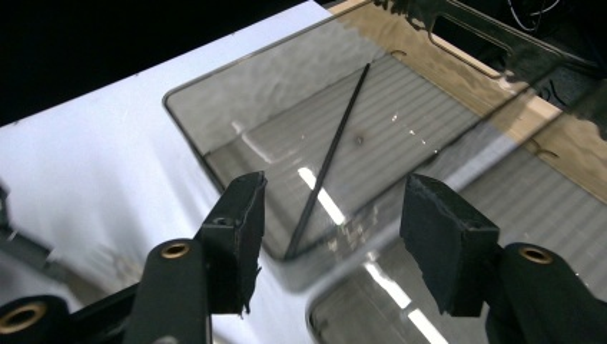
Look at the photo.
Checking the spot at pixel x=584, y=162 against the spot at pixel x=254, y=15, the one with less depth is the spot at pixel x=584, y=162.
The 3D distance between the thin black chopstick @ x=329, y=161 and the spot at pixel x=348, y=294 comes to 113 millimetres.
The estimated depth of the thin black chopstick @ x=329, y=161 from the camera is 276 millimetres.
The distance separating the spot at pixel x=298, y=297 and the spot at pixel x=254, y=15 is roughly 401 millimetres.
Relative to the camera, the spot at pixel x=298, y=297 sits at a depth of 215 millimetres.
